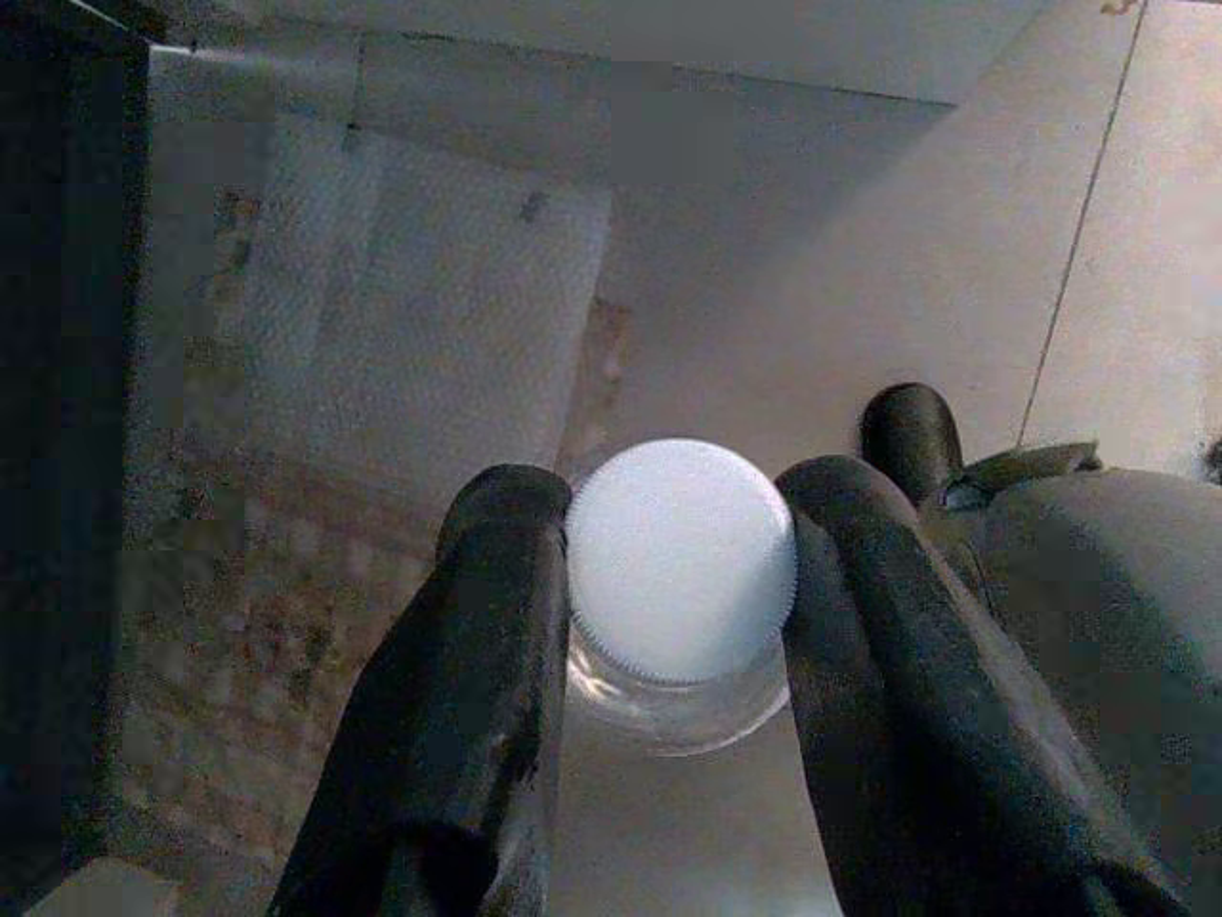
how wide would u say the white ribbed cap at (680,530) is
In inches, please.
1.0 inches
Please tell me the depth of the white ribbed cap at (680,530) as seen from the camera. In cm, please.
8.6 centimetres
